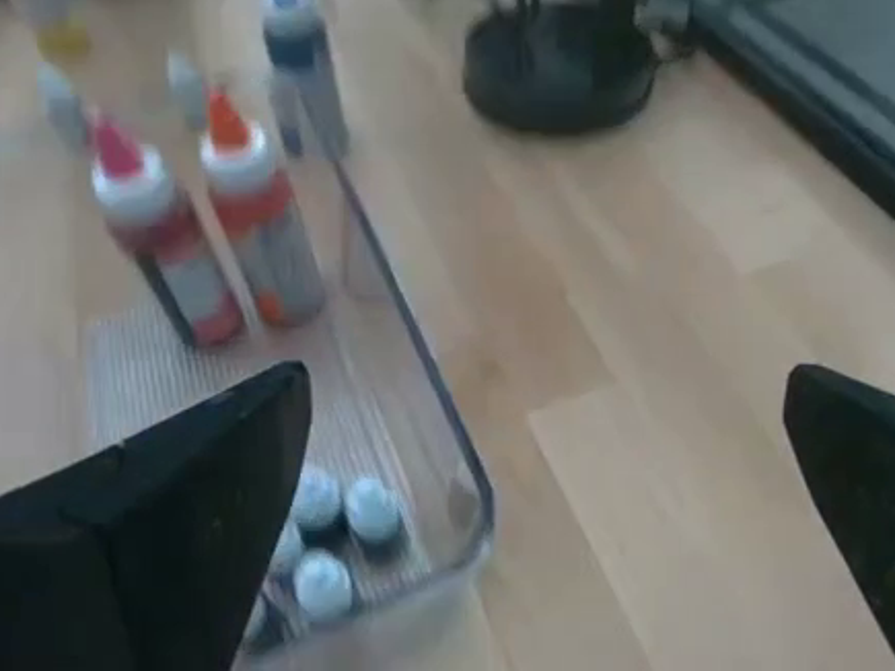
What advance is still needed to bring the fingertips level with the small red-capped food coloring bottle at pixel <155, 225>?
16.4 centimetres
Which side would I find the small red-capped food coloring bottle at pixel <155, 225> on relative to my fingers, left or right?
left
